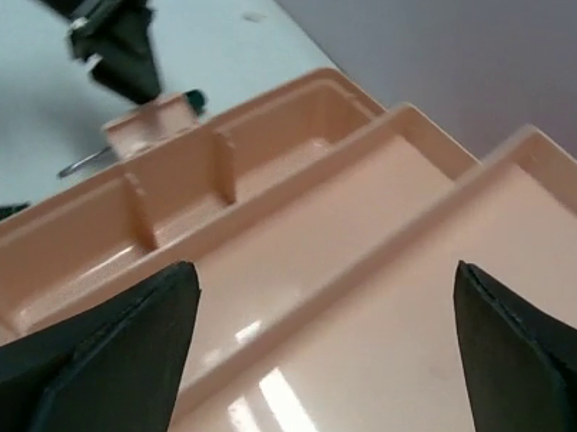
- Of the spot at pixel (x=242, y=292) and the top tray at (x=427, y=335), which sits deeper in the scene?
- The spot at pixel (x=242, y=292)
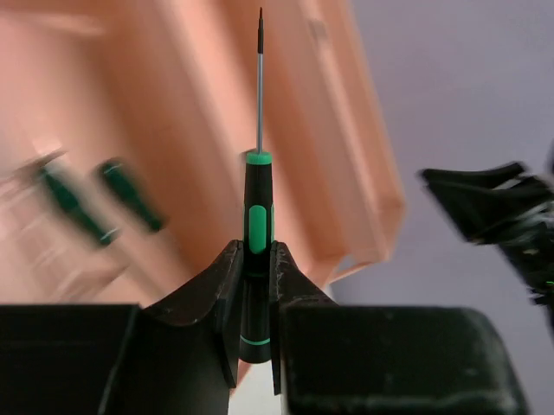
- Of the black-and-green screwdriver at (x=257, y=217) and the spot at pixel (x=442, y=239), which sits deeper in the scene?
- The spot at pixel (x=442, y=239)
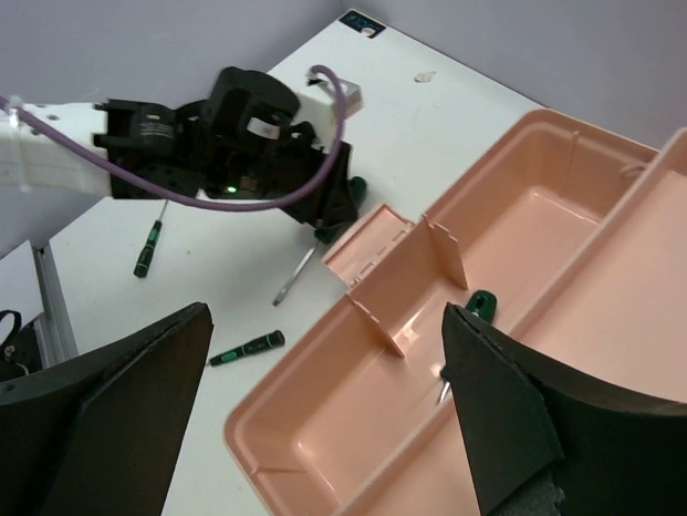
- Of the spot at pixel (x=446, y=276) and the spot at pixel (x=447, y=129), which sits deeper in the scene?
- The spot at pixel (x=447, y=129)
